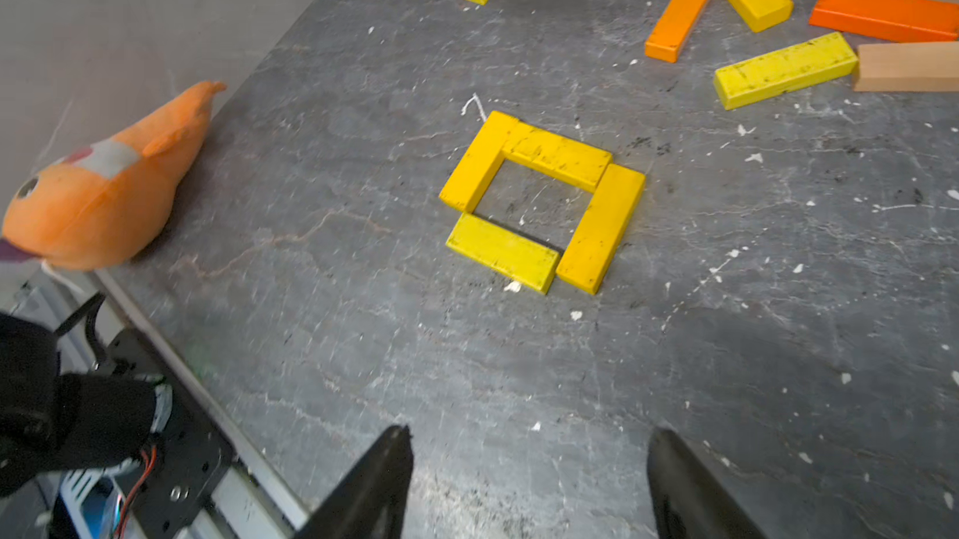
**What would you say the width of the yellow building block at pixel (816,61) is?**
31mm

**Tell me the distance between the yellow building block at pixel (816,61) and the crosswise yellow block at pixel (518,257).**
259mm

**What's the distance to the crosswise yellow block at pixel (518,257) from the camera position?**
287mm

